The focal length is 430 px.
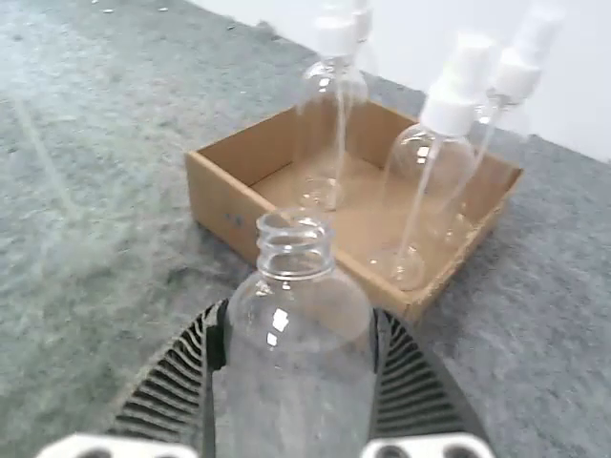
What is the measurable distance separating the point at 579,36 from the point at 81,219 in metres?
0.427

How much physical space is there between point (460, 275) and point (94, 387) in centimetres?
19.8

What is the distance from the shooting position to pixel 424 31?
471 millimetres

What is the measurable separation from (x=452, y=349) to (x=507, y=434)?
0.043 meters

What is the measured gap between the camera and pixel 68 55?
440 millimetres

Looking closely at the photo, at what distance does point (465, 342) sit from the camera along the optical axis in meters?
0.223

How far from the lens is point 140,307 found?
22.1 cm

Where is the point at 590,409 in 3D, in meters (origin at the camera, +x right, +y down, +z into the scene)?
(0.131, 0.085, 0.203)

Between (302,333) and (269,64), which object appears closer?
(302,333)

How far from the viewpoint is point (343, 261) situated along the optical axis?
0.656 ft

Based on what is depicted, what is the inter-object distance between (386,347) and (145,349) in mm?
140

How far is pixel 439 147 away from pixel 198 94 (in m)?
0.278

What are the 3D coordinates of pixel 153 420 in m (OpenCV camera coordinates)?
(-0.031, 0.037, 0.084)

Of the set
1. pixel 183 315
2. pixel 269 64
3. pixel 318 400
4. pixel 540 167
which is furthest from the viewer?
pixel 269 64

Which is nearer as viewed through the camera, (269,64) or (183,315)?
(183,315)

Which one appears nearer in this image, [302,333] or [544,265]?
[302,333]

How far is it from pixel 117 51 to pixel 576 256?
45.9cm

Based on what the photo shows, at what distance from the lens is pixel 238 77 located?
0.434 m

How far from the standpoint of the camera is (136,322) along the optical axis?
21.5 centimetres

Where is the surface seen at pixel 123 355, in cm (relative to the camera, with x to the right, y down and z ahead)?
(-9.0, 5.9, 20.4)

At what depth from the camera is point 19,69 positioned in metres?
0.419

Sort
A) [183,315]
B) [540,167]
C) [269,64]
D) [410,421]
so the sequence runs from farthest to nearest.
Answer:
[269,64], [540,167], [183,315], [410,421]

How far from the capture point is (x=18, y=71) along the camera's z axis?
16.42 inches
